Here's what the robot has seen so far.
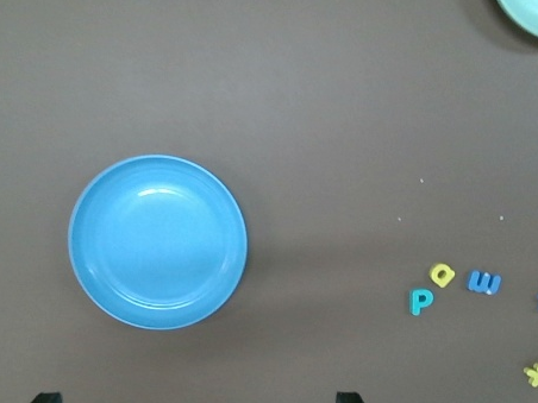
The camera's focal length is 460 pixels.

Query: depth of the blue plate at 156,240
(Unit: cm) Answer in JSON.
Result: {"answer_cm": 52.0}
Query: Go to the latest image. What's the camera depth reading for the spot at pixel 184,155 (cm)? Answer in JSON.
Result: {"answer_cm": 52.2}
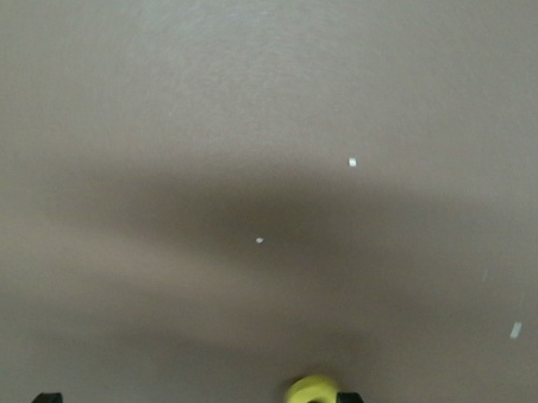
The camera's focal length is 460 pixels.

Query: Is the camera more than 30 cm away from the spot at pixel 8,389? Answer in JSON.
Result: {"answer": false}
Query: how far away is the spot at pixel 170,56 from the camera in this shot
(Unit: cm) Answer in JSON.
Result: {"answer_cm": 18.3}
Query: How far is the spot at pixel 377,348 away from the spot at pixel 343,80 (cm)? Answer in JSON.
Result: {"answer_cm": 11.9}
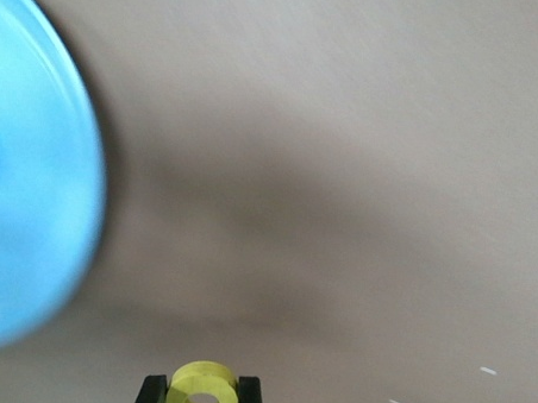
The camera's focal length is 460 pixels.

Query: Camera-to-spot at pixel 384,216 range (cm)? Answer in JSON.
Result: {"answer_cm": 22.8}
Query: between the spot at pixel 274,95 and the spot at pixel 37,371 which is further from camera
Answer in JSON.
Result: {"answer": "spot at pixel 37,371"}
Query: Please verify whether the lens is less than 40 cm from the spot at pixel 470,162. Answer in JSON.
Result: {"answer": true}
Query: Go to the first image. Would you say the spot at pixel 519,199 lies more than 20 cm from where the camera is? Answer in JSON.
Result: {"answer": true}
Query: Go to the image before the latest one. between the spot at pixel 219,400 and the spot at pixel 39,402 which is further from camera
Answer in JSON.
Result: {"answer": "spot at pixel 219,400"}
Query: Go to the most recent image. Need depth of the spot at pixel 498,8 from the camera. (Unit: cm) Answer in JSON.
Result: {"answer_cm": 20.5}
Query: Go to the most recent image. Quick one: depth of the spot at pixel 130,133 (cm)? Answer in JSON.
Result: {"answer_cm": 21.7}
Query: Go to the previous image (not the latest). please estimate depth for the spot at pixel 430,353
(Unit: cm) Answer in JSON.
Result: {"answer_cm": 21.3}
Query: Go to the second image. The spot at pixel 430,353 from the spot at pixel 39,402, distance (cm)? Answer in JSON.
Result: {"answer_cm": 16.5}
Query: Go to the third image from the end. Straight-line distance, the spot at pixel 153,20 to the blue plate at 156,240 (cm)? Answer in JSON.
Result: {"answer_cm": 24.3}
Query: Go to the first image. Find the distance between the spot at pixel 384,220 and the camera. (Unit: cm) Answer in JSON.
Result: {"answer_cm": 55.2}
